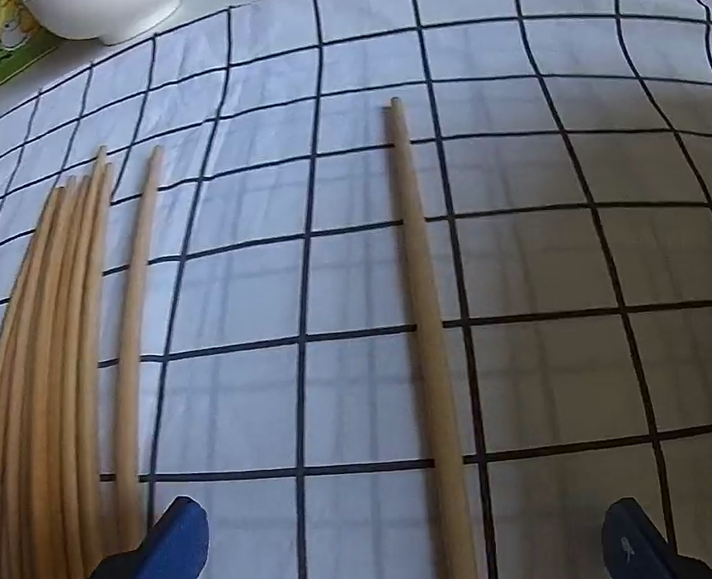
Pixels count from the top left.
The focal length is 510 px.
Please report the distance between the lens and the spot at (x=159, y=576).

82mm.

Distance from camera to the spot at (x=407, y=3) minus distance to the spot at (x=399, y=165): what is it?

39mm.

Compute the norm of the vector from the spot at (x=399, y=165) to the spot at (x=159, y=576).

148mm.

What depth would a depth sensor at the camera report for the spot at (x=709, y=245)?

140mm.

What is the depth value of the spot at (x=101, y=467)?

139mm.

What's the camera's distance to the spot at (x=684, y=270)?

137mm.

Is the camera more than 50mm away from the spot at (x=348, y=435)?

Yes.

